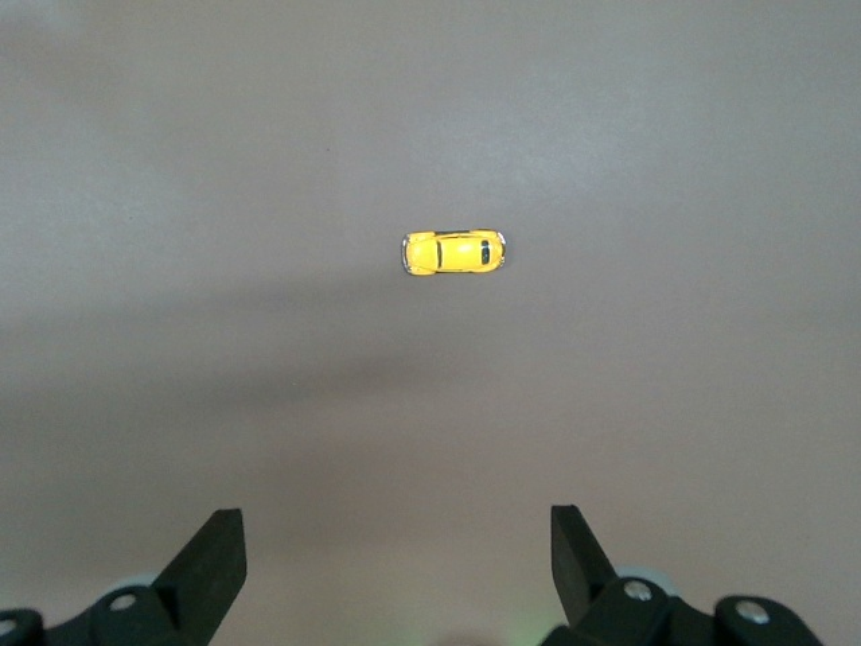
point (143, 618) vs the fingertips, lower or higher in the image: Lower.
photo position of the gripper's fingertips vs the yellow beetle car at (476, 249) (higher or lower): Lower.
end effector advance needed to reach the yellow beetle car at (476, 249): 42.5 cm.
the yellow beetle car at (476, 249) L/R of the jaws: Right.
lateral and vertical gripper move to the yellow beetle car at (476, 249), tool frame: 6.2 cm right and 9.4 cm up.
